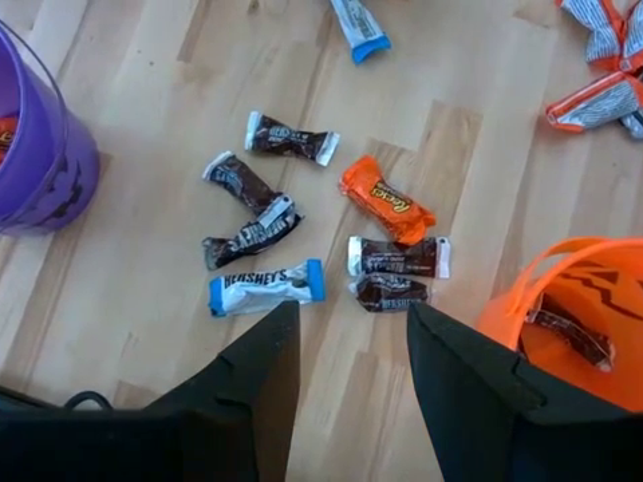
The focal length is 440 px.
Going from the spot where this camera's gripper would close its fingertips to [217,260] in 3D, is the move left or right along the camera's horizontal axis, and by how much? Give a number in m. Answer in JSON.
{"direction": "left", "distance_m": 0.088}

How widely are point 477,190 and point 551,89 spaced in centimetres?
11.0

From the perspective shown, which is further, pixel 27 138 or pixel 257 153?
pixel 257 153

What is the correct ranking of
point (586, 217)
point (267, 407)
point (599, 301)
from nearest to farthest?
point (267, 407)
point (599, 301)
point (586, 217)

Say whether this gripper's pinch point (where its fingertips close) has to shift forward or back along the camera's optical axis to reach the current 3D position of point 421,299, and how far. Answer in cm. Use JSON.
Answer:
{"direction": "forward", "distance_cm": 21.6}

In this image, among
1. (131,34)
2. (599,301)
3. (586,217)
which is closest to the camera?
(599,301)

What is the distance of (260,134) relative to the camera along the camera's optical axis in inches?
13.74

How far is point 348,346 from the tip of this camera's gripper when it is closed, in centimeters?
23.9

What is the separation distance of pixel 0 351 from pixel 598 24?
0.55 meters

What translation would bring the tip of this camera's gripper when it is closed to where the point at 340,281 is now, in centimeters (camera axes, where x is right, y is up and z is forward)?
(0.7, -1.2, 23.6)

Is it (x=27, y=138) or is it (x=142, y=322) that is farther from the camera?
(x=142, y=322)

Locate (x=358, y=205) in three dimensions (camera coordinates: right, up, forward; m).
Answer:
(0.030, 0.029, 0.353)

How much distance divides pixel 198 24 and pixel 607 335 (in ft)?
1.37

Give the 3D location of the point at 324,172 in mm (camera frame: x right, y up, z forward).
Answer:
(3, 57, 357)

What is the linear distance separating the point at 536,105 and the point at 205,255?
29.8 centimetres

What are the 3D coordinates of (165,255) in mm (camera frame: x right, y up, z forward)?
(-127, -11, 350)

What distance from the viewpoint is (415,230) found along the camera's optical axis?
33.7cm

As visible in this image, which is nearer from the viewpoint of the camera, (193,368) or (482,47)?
(193,368)

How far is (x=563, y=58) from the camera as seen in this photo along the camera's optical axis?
369 mm

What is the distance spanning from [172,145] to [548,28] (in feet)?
1.10

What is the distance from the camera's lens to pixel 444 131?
0.36 meters

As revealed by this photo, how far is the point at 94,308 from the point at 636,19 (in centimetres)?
49.5

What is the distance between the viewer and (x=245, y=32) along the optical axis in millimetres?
374

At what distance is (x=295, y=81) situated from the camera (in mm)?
368

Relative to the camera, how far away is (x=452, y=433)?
3.15 inches

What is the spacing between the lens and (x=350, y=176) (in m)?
0.35

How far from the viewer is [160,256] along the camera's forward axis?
1.147 ft
